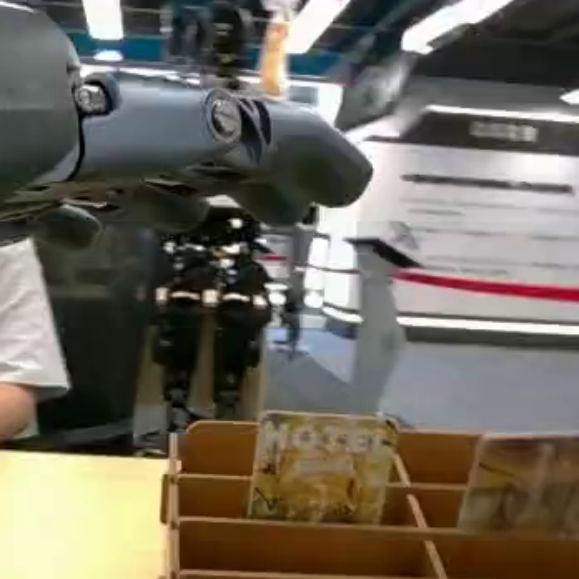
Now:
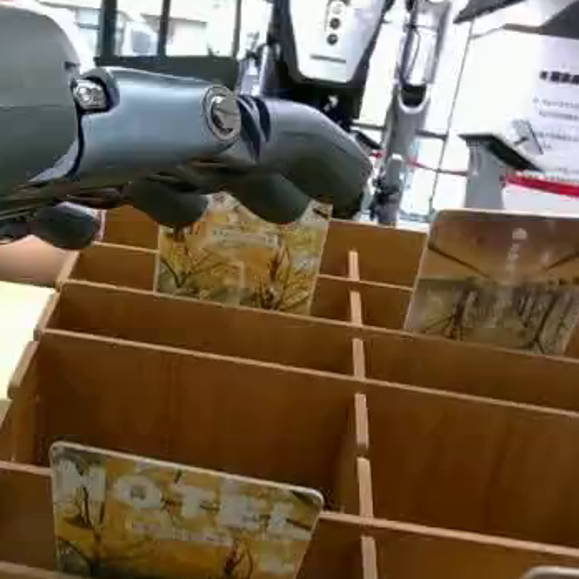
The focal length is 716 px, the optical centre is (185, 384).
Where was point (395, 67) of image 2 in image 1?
hidden
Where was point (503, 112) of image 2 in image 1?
[378, 212]
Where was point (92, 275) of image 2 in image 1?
[191, 505]
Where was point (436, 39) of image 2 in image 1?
hidden
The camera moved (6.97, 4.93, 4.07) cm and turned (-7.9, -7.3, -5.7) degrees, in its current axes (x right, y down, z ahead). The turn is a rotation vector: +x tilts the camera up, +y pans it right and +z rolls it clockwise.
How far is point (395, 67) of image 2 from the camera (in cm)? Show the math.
In image 1: hidden, so can't triangulate
Estimated depth ≈ 185.7 cm
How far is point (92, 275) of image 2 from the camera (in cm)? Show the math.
In image 1: (191, 505)
Lens distortion: small
Corrected for the turn = (191, 505) rotated by (7.9, 7.3, 5.7) degrees = (275, 410)
Parallax in x = 275 − 92 = 183 px
Pixels from centre = 275 − 185 = 90 px
Depth = (focal length × move right − pixels from centre × move ahead) / parallax = (716 × 6.97 − 90 × 4.07) / 183 = (4990.52 − 366.3) / 183 = 4624.22 / 183 = 25.3 cm
